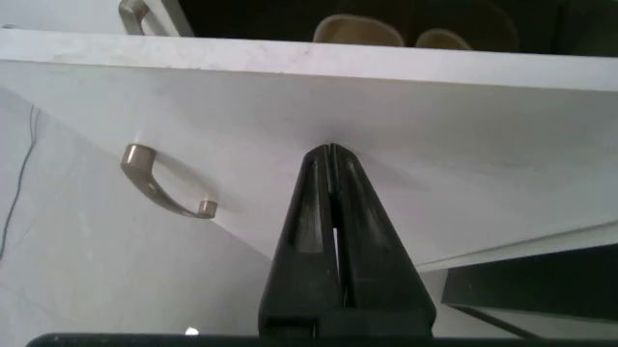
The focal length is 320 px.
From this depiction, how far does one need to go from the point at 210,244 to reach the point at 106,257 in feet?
1.075

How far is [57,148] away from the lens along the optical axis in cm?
108.4

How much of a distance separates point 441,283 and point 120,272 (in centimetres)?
94.1

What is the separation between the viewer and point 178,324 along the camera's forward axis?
895 mm

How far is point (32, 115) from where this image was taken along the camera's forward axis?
1134 millimetres

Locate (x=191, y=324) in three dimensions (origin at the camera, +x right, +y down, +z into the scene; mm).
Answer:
(-324, 440, 892)

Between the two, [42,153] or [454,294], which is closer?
[454,294]

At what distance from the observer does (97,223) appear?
99.3 centimetres

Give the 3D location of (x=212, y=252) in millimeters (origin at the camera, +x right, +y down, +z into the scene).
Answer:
(-276, 244, 939)

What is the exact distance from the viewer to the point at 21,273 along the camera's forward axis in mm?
972

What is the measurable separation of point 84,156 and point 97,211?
0.680 feet

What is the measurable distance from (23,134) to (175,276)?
0.778 metres

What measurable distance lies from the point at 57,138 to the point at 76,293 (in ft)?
1.771

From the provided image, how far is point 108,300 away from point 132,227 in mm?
219

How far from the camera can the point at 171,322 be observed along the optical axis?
35.33 inches

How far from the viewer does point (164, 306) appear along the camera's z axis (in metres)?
0.913

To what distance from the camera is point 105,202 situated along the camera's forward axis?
1006 mm

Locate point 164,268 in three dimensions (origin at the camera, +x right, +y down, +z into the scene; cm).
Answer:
(-42.1, 29.4, 94.0)

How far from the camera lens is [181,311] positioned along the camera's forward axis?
2.963ft

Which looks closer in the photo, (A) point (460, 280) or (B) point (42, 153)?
(A) point (460, 280)
